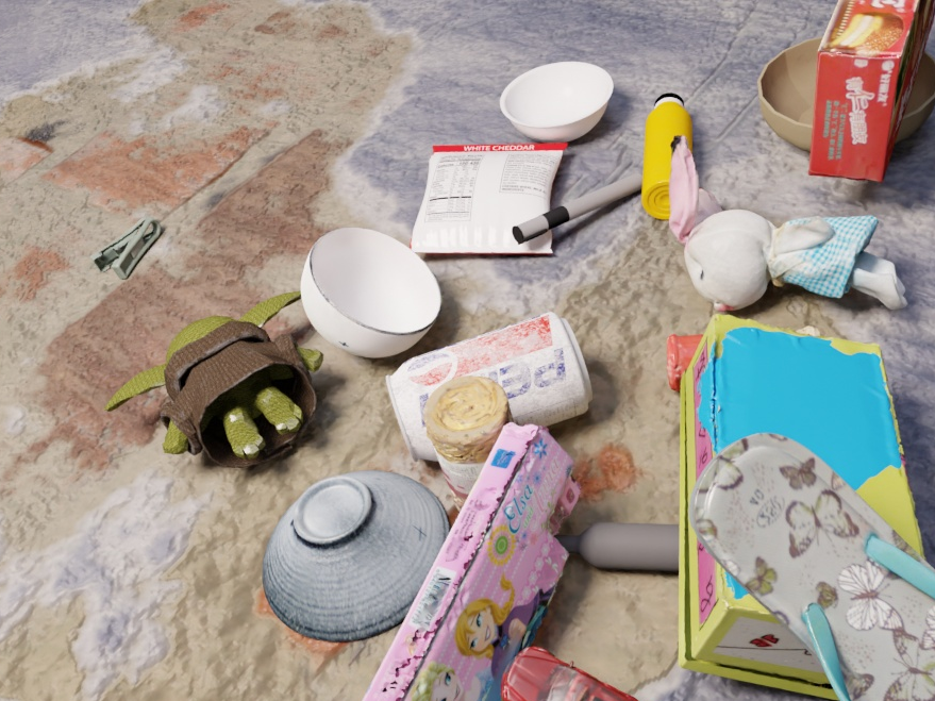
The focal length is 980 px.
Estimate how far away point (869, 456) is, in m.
0.546
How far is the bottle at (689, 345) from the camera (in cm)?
70.5
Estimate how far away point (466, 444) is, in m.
0.624
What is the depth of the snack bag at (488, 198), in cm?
89.2
